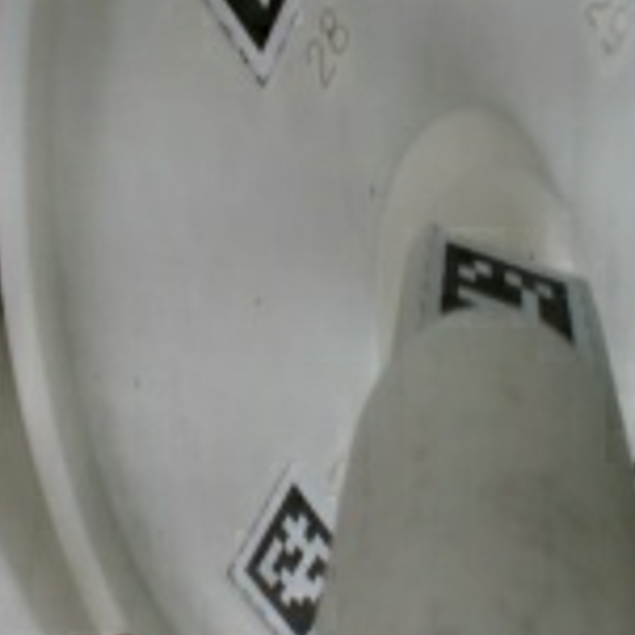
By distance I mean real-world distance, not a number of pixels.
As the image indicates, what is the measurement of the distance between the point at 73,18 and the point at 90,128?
0.013 metres

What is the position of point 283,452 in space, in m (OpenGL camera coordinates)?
(-0.008, -0.019, -0.166)

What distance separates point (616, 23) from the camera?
0.140 metres

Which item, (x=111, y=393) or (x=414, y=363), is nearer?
(x=414, y=363)

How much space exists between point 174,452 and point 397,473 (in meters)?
0.105

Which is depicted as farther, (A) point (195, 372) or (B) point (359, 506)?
(A) point (195, 372)

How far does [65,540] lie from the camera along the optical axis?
0.159 m

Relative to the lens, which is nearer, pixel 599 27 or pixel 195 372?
pixel 599 27

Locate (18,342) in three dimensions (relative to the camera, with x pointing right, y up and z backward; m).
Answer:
(-0.064, -0.003, -0.150)

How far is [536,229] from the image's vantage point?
12.5 centimetres

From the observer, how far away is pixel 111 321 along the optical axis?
0.161m

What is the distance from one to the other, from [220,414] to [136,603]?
35 millimetres

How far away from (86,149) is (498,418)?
0.362 feet

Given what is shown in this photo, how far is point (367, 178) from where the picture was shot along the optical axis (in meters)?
0.150

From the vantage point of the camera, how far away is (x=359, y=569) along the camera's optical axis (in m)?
0.067

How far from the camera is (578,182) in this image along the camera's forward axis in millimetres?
148

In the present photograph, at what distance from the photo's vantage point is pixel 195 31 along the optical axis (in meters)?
0.146
